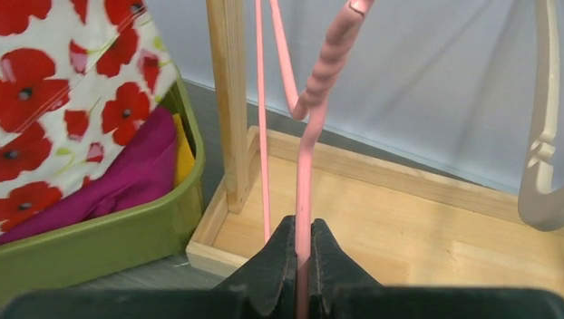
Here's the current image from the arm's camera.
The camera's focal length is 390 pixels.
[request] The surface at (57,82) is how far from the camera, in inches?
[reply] 13.4 in.
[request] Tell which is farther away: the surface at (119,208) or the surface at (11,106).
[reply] The surface at (119,208).
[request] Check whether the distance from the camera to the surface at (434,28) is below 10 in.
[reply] No.
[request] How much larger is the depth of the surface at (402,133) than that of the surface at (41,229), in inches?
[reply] 11.7 in.
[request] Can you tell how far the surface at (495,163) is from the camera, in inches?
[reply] 25.5 in.
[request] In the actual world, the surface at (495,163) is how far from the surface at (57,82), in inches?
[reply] 25.0 in.
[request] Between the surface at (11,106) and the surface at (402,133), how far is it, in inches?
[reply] 21.9 in.
